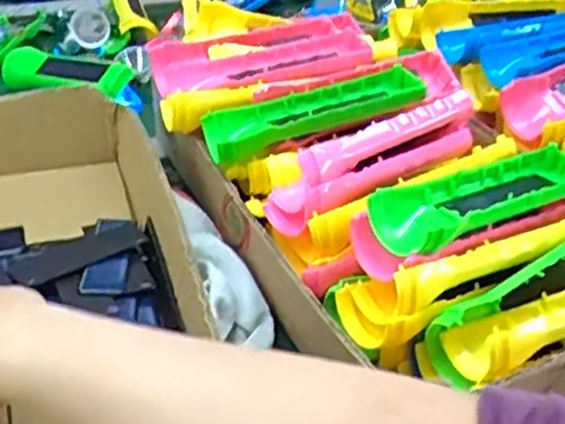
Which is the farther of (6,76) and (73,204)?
(6,76)

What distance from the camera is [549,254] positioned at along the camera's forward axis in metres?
0.43

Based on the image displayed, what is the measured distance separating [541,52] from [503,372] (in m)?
0.34

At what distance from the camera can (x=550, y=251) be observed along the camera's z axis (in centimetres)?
43.4

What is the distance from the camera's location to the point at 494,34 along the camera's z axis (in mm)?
618

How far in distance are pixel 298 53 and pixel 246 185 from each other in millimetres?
134

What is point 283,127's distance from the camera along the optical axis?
516 millimetres

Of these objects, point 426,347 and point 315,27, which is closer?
point 426,347

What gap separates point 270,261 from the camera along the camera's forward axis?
0.47 m

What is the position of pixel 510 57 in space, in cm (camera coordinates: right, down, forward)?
(18.8, -12.8, 62.5)

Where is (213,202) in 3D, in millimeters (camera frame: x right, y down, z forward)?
(-52, -7, 564)

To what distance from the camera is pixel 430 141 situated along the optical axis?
1.667 feet

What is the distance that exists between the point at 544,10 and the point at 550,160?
27.7cm

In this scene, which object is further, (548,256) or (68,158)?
(68,158)

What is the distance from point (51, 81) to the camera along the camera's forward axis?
803mm

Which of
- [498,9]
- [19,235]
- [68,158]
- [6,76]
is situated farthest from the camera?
[6,76]

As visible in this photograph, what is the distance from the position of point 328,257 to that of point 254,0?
0.70m

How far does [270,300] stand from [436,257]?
136mm

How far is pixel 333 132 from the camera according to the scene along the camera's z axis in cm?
53.1

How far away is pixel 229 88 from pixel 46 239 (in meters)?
0.17

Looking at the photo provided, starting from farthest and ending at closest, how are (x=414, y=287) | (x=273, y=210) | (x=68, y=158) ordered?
(x=68, y=158) → (x=273, y=210) → (x=414, y=287)

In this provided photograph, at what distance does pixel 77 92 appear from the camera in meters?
0.61

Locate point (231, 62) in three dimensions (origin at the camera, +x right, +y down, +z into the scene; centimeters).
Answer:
(-4.0, -11.6, 58.9)
